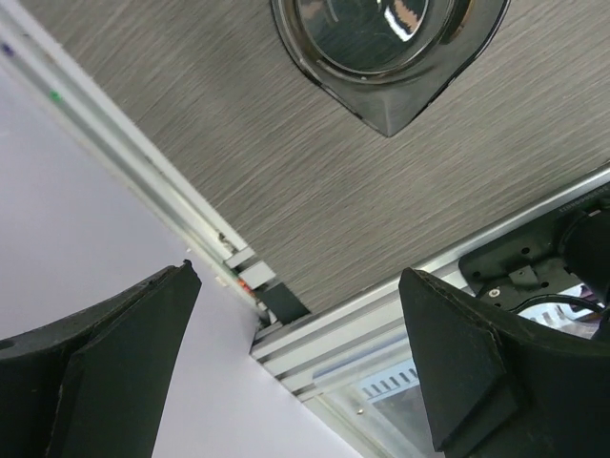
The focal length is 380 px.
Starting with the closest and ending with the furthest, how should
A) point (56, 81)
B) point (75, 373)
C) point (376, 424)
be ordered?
point (75, 373) → point (56, 81) → point (376, 424)

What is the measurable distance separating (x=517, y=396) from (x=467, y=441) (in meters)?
0.029

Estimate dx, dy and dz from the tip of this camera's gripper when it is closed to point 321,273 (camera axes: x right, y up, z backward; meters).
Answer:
(0.017, -0.018, -0.173)

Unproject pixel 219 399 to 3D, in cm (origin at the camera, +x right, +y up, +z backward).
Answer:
(-7.2, -14.0, -31.0)

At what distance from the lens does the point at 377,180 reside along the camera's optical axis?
0.905 ft

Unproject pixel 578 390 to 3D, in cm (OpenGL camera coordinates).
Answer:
(4.3, -2.5, -5.8)

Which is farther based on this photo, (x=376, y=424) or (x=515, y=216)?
(x=376, y=424)

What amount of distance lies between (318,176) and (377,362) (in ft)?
0.657

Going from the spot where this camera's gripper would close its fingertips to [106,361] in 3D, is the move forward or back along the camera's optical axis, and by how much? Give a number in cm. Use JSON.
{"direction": "back", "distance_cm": 6.6}

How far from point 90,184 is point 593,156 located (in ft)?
1.238

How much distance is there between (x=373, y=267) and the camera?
316mm

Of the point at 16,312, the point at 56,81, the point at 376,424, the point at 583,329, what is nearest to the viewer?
the point at 16,312

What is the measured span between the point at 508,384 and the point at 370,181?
0.694 feet

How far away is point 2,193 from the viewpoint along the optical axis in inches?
9.42

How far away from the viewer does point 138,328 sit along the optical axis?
0.330 ft

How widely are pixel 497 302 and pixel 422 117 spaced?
0.173 metres

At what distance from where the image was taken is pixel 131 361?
96 mm

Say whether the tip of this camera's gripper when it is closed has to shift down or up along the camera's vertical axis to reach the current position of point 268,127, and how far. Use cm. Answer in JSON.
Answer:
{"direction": "up", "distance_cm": 9.1}

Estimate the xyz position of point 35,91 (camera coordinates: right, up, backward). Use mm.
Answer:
(-202, 104, -276)

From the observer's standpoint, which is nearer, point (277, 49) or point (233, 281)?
point (277, 49)

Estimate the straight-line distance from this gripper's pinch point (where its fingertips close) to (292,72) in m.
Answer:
0.153

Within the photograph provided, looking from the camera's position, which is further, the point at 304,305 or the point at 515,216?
the point at 304,305

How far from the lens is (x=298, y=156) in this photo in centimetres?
27.1

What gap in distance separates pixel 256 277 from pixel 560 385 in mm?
300

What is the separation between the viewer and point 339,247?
30.8 cm

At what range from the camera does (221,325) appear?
0.357 m

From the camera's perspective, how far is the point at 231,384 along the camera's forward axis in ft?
1.084
